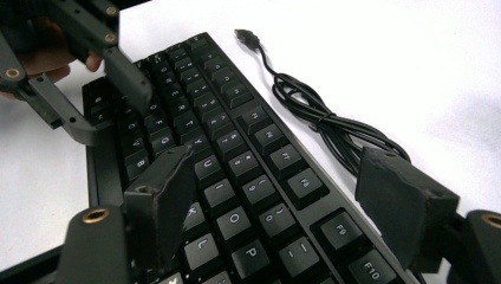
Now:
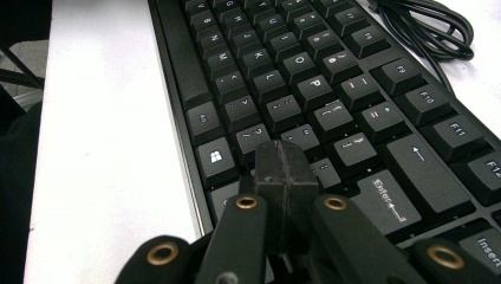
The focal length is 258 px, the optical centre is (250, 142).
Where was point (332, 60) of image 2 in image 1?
[269, 219]
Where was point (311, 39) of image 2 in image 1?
[246, 189]
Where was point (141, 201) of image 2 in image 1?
out of view
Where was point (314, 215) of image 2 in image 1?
on the gripper
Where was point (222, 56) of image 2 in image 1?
hidden
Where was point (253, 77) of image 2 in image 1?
[185, 242]
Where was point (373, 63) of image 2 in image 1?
[313, 217]
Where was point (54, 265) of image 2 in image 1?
out of view
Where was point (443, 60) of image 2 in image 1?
hidden
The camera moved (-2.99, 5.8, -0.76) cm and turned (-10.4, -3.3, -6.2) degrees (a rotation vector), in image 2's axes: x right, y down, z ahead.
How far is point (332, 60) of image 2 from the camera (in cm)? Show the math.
Same point in image 1: (269, 219)
Lens distortion: small
Without the rotation = (269, 219) rotated by (10.4, 3.3, 6.2) degrees = (277, 173)
Disparity in y = 173 - 60 = 113 px
Pixels from centre = 173 - 142 = 31 px
Depth = (focal length * move down - pixels from centre * move ahead) / disparity = (258 * 5.8 - 31 * (-0.76)) / 113 = (1496.4 - (-23.56)) / 113 = 1519.96 / 113 = 13.5 cm
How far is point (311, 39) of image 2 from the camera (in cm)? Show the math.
Same point in image 1: (246, 189)
Lens distortion: small
Without the rotation = (246, 189) rotated by (10.4, 3.3, 6.2) degrees = (258, 142)
Disparity in y = 142 - 39 = 103 px
Pixels from centre = 142 - 142 = 0 px
Depth = (focal length * move down - pixels from centre * move ahead) / disparity = (258 * 5.8 - 0 * (-0.76)) / 103 = (1496.4 - 0) / 103 = 1496.4 / 103 = 14.5 cm
